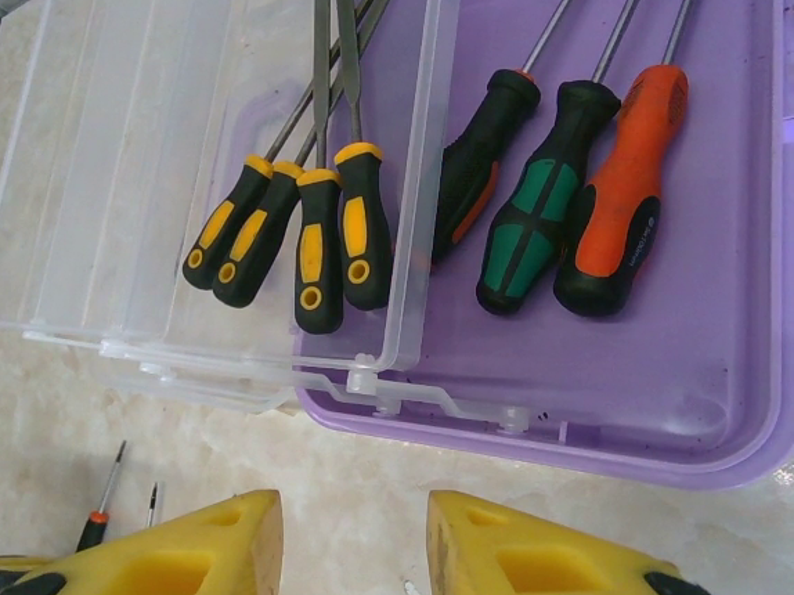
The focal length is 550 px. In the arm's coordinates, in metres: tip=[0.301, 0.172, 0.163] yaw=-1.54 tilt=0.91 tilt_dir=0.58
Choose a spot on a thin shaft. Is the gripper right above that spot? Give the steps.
Thin shaft: at (614, 43)
Going straight down, the gripper lands at: (565, 491)
Gap right in the image ≈ 0.045 m
Gap up in the image ≈ 0.181 m
Image right, in the arm's axes = (cos(yaw), sin(yaw)) = (cos(-1.54), sin(-1.54)) = (0.031, -1.000)
Image up, in the arm's axes = (-sin(yaw), cos(yaw)) = (1.000, 0.031)
Move = gap right × image right + gap up × image up = 0.045 × (0.031, -1.000) + 0.181 × (1.000, 0.031) = (0.182, -0.039) m
Target = tip + move = (0.301, 0.172) + (0.182, -0.039) = (0.483, 0.133) m
Length of the move = √(0.182² + (-0.039)²) = 0.186 m
Lined up (within 0.02 m)? 0.186 ≥ 0.02, so no
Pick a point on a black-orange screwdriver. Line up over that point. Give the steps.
Black-orange screwdriver: at (94, 527)
Going straight down, the gripper lands at: (565, 491)
Gap right in the image ≈ -0.289 m
Gap up in the image ≈ -0.026 m
Image right, in the arm's axes = (cos(yaw), sin(yaw)) = (cos(-1.54), sin(-1.54)) = (0.031, -1.000)
Image up, in the arm's axes = (-sin(yaw), cos(yaw)) = (1.000, 0.031)
Move = gap right × image right + gap up × image up = -0.289 × (0.031, -1.000) + (-0.026) × (1.000, 0.031) = (-0.035, 0.288) m
Target = tip + move = (0.301, 0.172) + (-0.035, 0.288) = (0.266, 0.460) m
Length of the move = √((-0.035)² + 0.288²) = 0.290 m
Lined up before moving (within 0.02 m)? 0.290 ≥ 0.02, so no
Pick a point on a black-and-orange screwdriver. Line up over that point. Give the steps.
Black-and-orange screwdriver: at (614, 215)
Going straight down, the gripper lands at: (565, 491)
Gap right in the image ≈ 0.036 m
Gap up in the image ≈ 0.096 m
Image right, in the arm's axes = (cos(yaw), sin(yaw)) = (cos(-1.54), sin(-1.54)) = (0.031, -1.000)
Image up, in the arm's axes = (-sin(yaw), cos(yaw)) = (1.000, 0.031)
Move = gap right × image right + gap up × image up = 0.036 × (0.031, -1.000) + 0.096 × (1.000, 0.031) = (0.097, -0.033) m
Target = tip + move = (0.301, 0.172) + (0.097, -0.033) = (0.398, 0.139) m
Length of the move = √(0.097² + (-0.033)²) = 0.102 m
Lined up before moving (within 0.02 m)? 0.102 ≥ 0.02, so no
